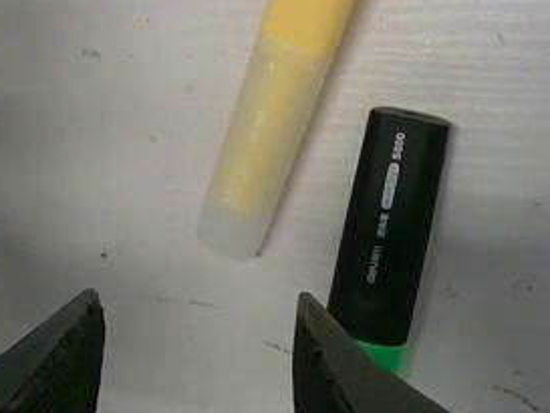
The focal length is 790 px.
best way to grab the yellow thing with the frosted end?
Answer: Pinch gently across its narrow sides
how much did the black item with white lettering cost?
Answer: Can't tell from the photo
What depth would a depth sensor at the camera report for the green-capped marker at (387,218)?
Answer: 24 cm
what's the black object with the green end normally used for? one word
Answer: Marking
